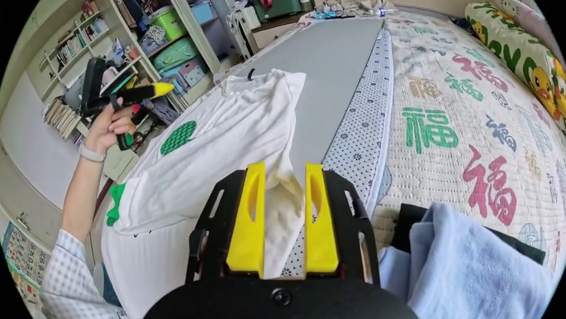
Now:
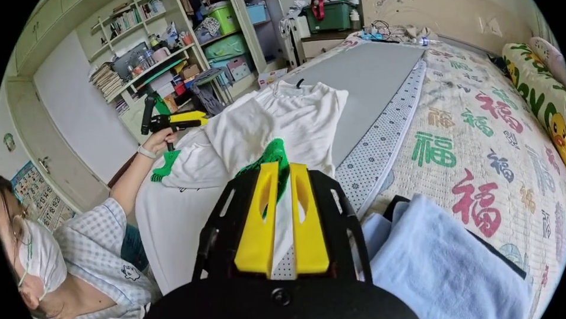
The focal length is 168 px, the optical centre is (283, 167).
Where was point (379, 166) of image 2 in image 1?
[369, 165]
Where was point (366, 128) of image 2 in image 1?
[341, 114]
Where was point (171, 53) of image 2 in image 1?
[119, 71]
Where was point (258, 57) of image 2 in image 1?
[210, 57]
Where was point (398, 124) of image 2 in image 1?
[378, 102]
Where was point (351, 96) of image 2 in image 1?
[311, 79]
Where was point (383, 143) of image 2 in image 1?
[367, 131]
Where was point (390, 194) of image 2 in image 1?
[392, 202]
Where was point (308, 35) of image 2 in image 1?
[258, 25]
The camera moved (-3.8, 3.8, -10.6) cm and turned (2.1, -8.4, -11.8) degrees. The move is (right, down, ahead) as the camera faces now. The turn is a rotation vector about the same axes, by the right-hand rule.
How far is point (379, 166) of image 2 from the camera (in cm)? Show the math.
In image 1: (369, 165)
Lens distortion: too large to triangulate
Estimated depth ≈ 33.4 cm
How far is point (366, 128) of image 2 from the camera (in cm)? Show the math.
In image 1: (341, 114)
Lens distortion: too large to triangulate
Estimated depth ≈ 42.2 cm
